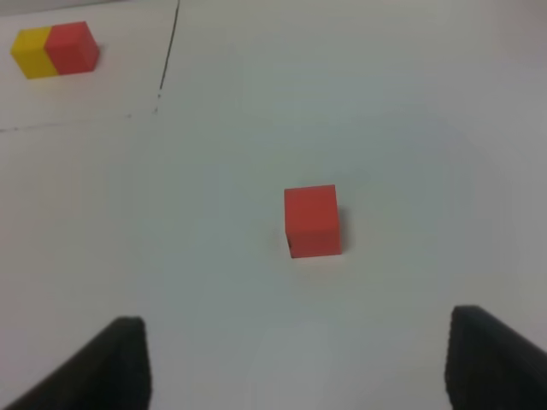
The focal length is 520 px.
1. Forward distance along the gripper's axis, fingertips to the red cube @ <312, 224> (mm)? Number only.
232
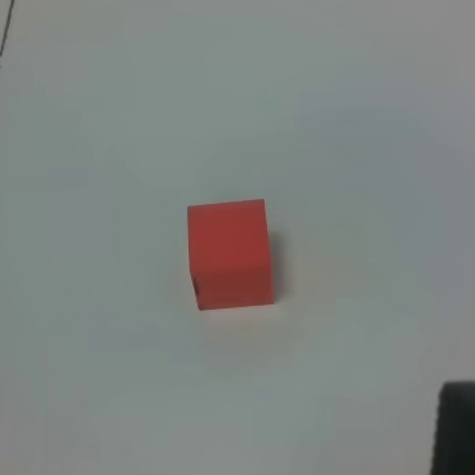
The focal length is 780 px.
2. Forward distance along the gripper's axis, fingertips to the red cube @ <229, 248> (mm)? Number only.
238
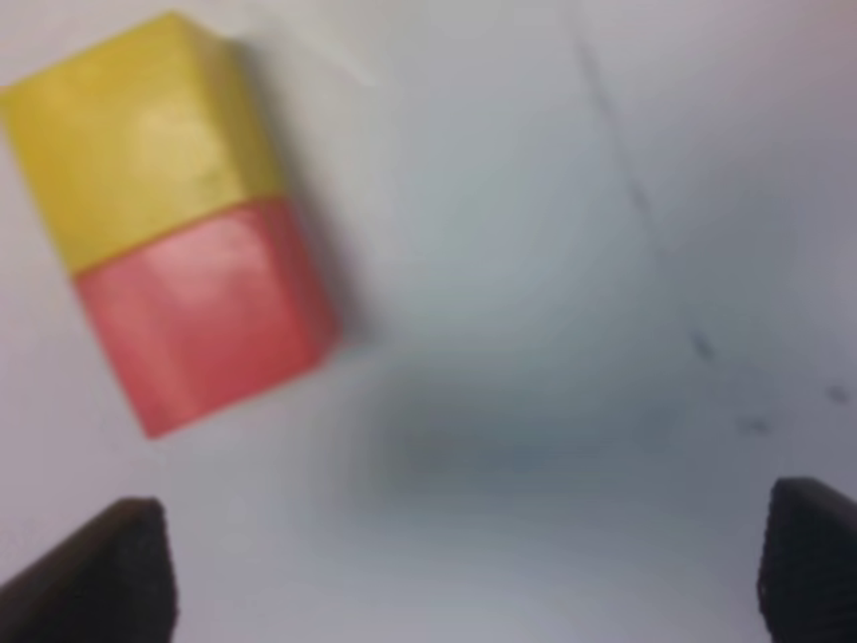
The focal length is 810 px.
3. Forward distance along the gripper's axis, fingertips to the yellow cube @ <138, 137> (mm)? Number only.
64
